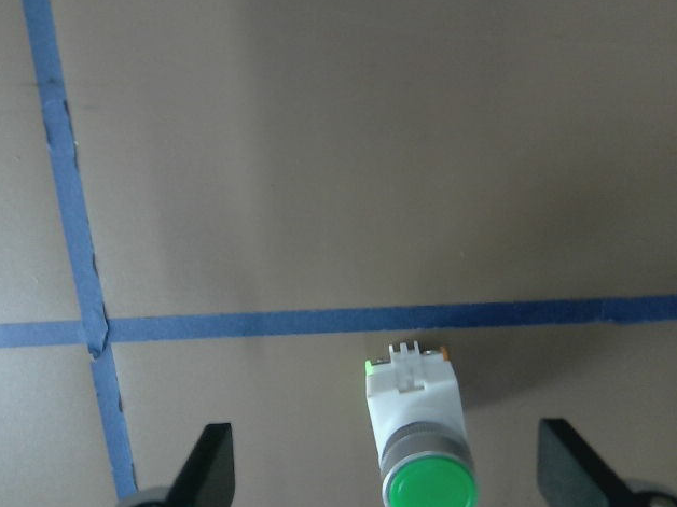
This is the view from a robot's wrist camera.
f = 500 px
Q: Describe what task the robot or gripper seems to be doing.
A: It seems to be positioning its open jaws to pick up a push button from a tan surface.
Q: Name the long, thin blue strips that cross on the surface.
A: They look like strips of blue masking tape.
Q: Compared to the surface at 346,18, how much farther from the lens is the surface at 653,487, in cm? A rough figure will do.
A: 3 centimetres more distance.
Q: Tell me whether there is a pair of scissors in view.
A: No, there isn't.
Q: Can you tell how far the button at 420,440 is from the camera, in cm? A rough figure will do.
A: The button at 420,440 sits about 14 centimetres away.
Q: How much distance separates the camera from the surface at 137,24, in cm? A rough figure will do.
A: Its depth is about 17 centimetres.
